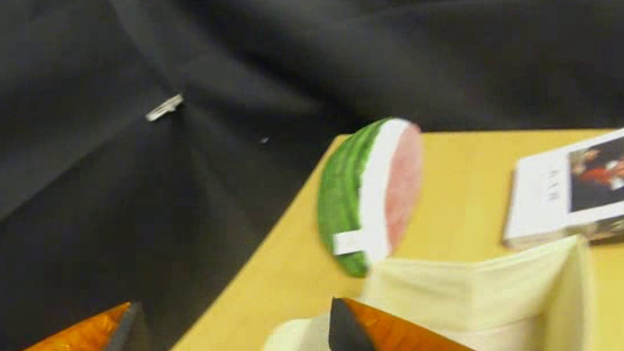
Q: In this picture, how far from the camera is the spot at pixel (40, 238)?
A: 641 mm.
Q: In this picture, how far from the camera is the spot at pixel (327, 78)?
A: 824 mm.
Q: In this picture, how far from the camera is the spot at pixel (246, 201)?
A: 1101 mm.
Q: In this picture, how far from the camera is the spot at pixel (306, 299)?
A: 551 mm.
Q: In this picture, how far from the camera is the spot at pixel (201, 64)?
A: 883 mm.
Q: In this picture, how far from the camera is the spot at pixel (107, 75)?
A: 769 mm.
